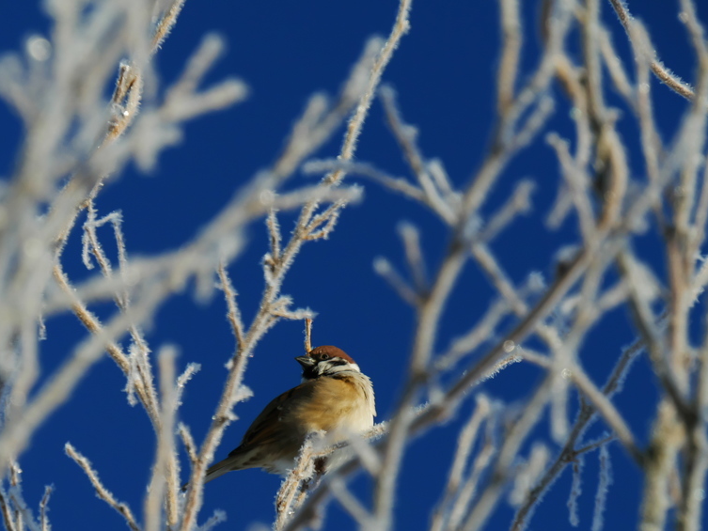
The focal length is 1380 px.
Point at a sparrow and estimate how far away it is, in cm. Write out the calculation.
Location: (306, 413)
Edge pixels: (206, 481), (362, 373)
Size in pixels = sqrt((362 - 206)^2 + (481 - 373)^2) = 190 px
True size: about 11.5 cm
Depth = focal length * true size / size in pixels = 1380 * 11.5 / 190 = 83.5 cm
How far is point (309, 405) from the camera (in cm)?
83.7
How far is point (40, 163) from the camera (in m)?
0.363
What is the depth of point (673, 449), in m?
0.404
